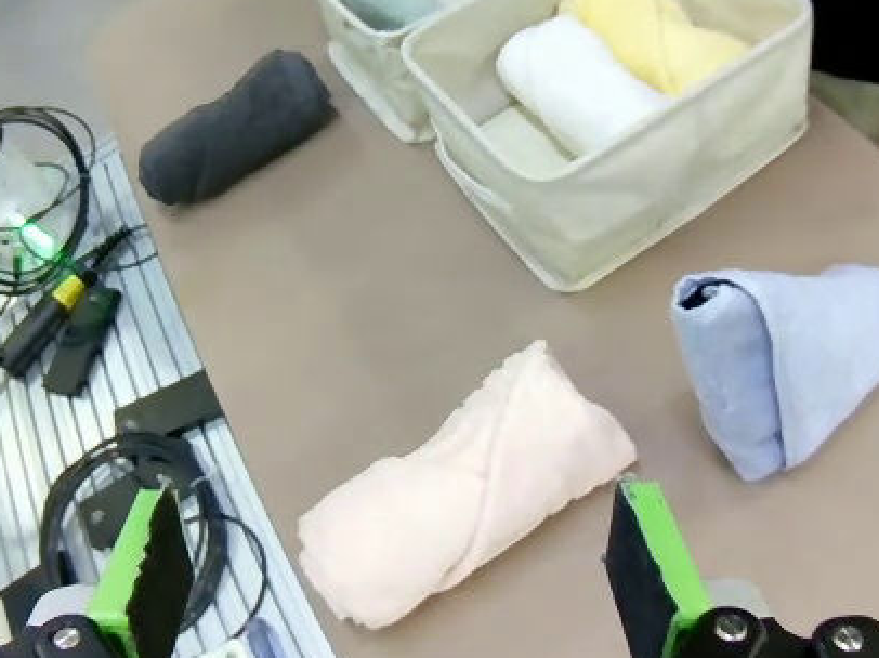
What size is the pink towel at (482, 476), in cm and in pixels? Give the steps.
Real span ≈ 20.8 cm
Edges: (324, 596), (585, 399)
Span in the image = √((585 − 324)² + (596 − 399)²) = 327 px
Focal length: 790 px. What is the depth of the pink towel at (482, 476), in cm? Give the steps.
Depth = focal length × real span / span in the image = 790 × 20.8 / 327 = 50.3 cm
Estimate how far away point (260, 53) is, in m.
0.917
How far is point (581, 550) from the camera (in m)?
0.504
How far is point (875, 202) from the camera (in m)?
0.570
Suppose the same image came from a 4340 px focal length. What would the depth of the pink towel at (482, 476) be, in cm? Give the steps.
Depth = focal length × real span / span in the image = 4340 × 20.8 / 327 = 276.1 cm
